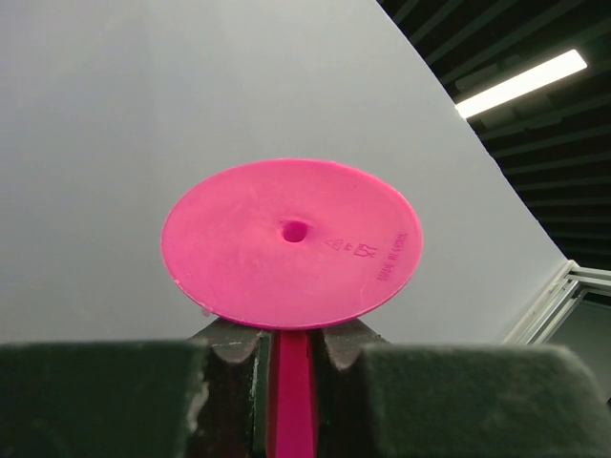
The width across the pink disc at 283,243 works out to 7.3 cm.
From where the picture was taken, the pink disc at 283,243 is about 10.6 cm away.
